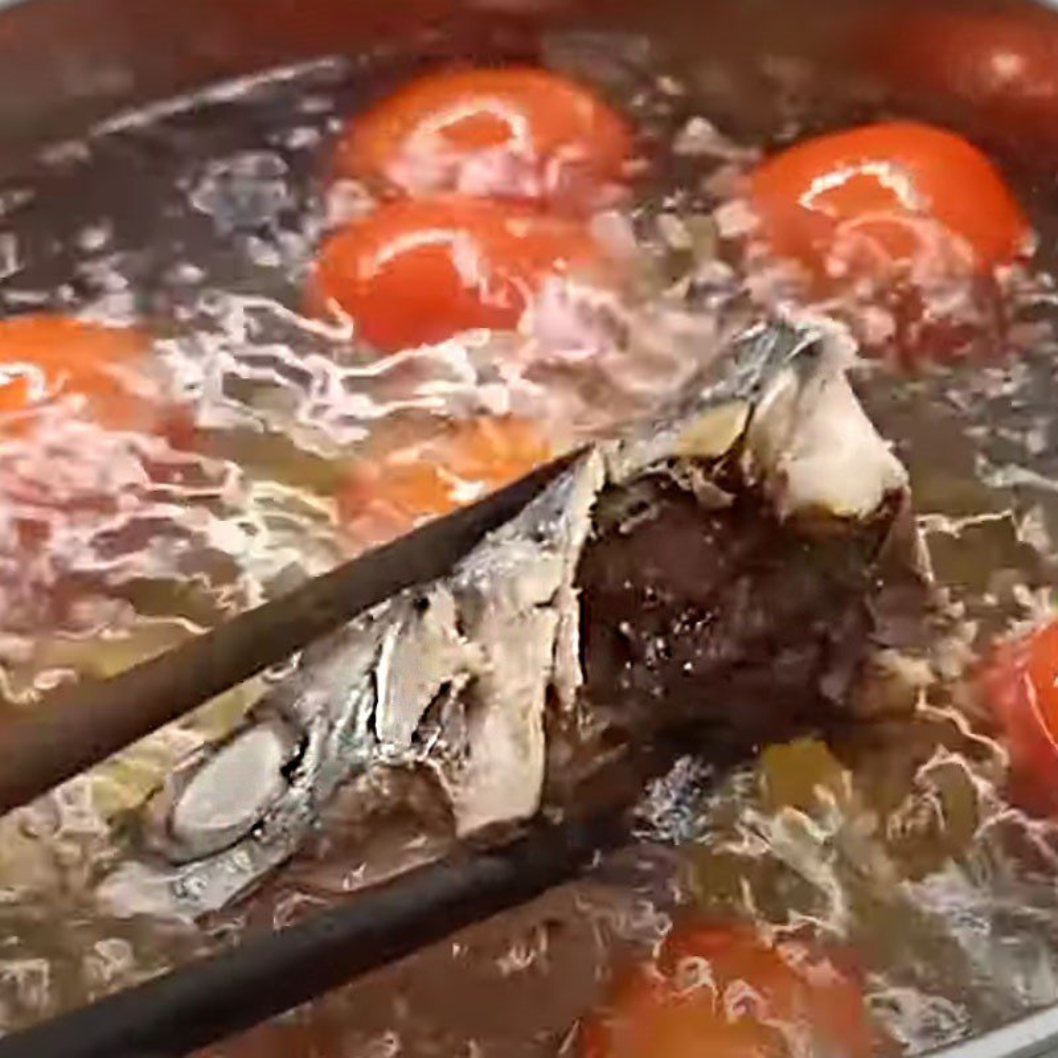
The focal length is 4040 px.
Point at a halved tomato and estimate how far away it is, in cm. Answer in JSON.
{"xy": [450, 267], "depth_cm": 65.8}
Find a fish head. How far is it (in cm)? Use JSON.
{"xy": [573, 628], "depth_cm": 57.0}
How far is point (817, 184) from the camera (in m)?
0.672
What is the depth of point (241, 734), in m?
0.578
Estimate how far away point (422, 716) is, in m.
0.566
